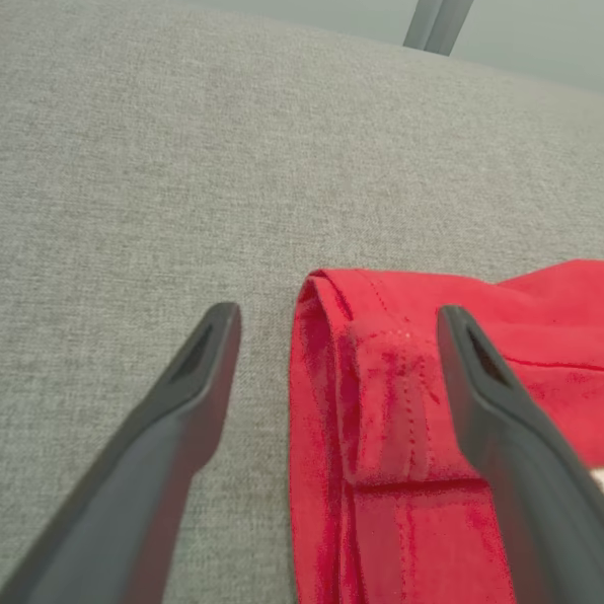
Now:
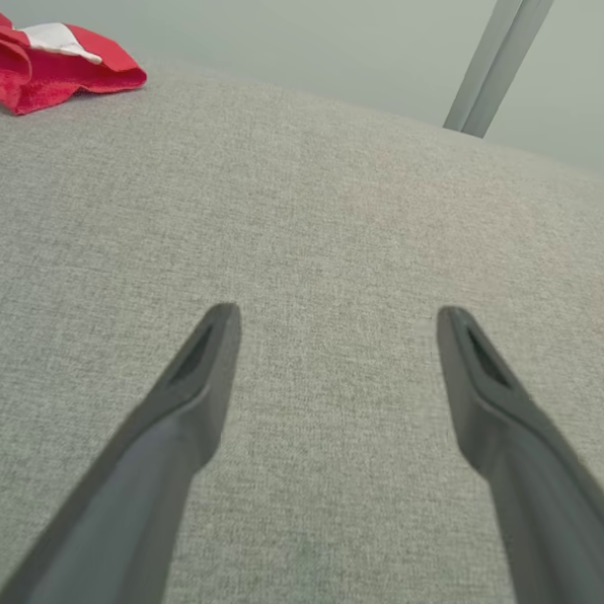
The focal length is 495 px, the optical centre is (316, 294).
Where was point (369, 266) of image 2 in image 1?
[296, 268]
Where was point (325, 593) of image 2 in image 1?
out of view
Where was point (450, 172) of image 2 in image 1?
[408, 111]
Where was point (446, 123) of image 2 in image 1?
[406, 39]
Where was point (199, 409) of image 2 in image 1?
on the gripper
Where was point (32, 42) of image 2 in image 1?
out of view
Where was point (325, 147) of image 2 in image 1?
[241, 89]
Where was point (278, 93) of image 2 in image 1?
[182, 16]
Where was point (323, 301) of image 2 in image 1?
hidden
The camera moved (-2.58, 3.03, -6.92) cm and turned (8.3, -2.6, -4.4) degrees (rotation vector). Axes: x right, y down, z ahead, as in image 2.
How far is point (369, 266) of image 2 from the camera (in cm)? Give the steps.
Same point in image 1: (296, 268)
Lens distortion: small
Without the rotation = (296, 268) rotated by (-8.3, 2.6, 4.4) degrees = (318, 339)
Shift in y = 339 - 266 = 73 px
Pixels from centre = 339 - 294 = 45 px
Depth = (focal length * move down - pixels from centre * move ahead) / shift = (495 * 3.03 - 45 * (-6.92)) / 73 = (1499.85 - (-311.4)) / 73 = 1811.25 / 73 = 24.8 cm
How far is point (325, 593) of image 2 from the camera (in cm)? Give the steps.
Same point in image 1: out of view, so can't triangulate
Depth ~ 14.7 cm
